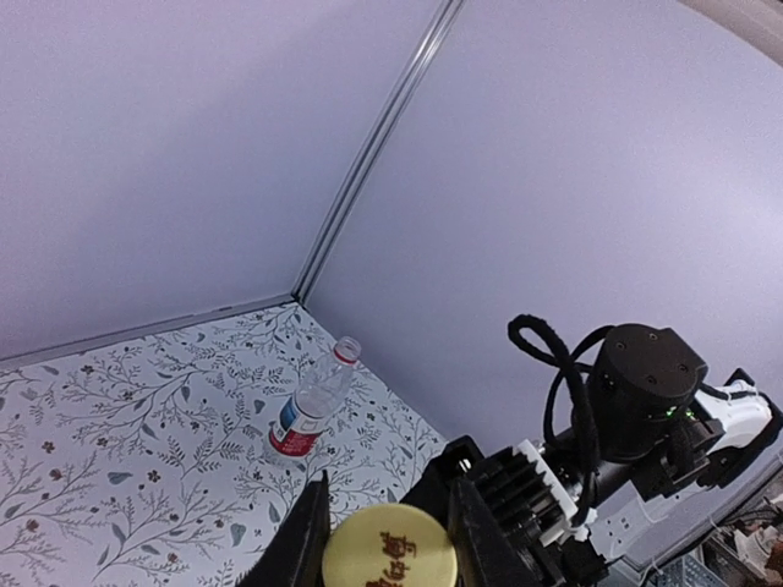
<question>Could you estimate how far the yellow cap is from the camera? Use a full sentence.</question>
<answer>Judging by eye, the yellow cap is 78 millimeters from the camera.</answer>
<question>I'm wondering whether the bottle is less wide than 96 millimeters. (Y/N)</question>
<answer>Y</answer>
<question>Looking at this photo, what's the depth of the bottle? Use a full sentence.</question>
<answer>The bottle is at a depth of 488 millimeters.</answer>
